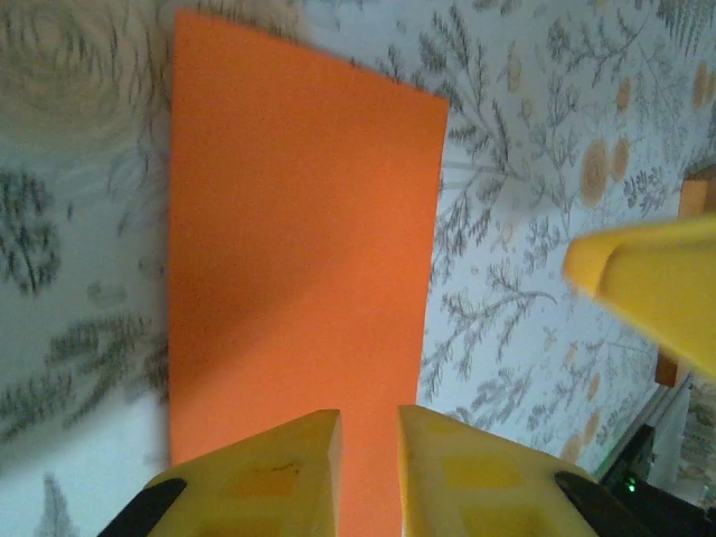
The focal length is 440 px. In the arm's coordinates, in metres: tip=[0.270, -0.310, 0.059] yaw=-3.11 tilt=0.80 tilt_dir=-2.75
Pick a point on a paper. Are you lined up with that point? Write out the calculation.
Paper: pixel (307, 156)
Where the gripper would land if lowered vertically: (270, 372)
Error right in the image ≈ 0.014 m
Error up in the image ≈ 0.060 m
Image right, in the arm's axes = (cos(yaw), sin(yaw)) = (cos(-3.11), sin(-3.11)) = (-1.000, -0.032)
Image up, in the arm's axes = (-sin(yaw), cos(yaw)) = (0.032, -1.000)
Move = error right * image right + error up * image up = 0.014 * (-1.000, -0.032) + 0.060 * (0.032, -1.000) = (-0.012, -0.060) m
Target = tip + move = (0.270, -0.310) + (-0.012, -0.060) = (0.258, -0.370) m
Distance to move = sqrt((-0.012)^2 + (-0.060)^2) = 0.061 m
Lined up (within 0.02 m)? 0.061 >= 0.02, so no
